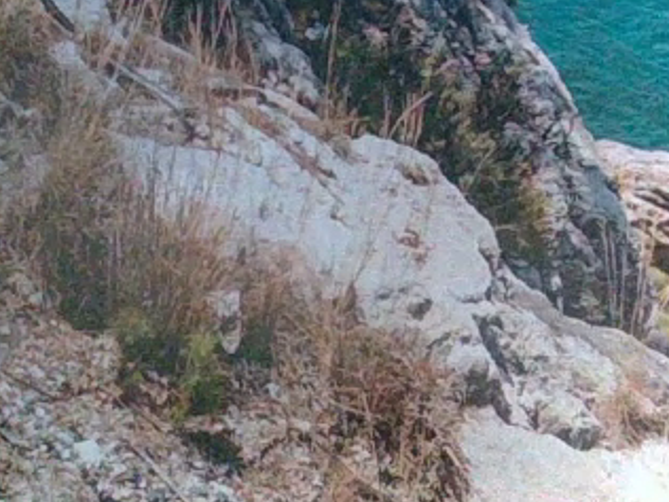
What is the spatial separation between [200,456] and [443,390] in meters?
0.04

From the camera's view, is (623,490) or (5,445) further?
(623,490)

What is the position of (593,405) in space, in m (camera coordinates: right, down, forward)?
(0.041, 0.024, 0.138)

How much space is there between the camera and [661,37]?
14.3 cm

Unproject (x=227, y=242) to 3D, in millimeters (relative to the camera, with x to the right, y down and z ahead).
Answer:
(-15, -1, 116)

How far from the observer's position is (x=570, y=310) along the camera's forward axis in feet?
0.46

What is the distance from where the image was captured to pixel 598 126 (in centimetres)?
14.0

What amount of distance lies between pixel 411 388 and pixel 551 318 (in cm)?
2.7

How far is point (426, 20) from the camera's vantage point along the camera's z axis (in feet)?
0.42

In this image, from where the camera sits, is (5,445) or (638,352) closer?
(5,445)

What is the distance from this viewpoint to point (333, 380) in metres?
0.13

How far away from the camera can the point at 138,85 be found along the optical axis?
0.356 feet

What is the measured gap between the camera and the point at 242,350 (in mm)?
119

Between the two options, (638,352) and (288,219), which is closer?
(288,219)

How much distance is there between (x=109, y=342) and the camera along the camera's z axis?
0.11 m

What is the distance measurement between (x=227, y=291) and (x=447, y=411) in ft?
0.13

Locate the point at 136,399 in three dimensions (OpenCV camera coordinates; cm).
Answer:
(-2.7, 2.0, 11.2)

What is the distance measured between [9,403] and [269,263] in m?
0.04

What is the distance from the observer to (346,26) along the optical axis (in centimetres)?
12.3

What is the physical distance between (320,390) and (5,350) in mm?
46

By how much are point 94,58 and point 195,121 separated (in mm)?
17
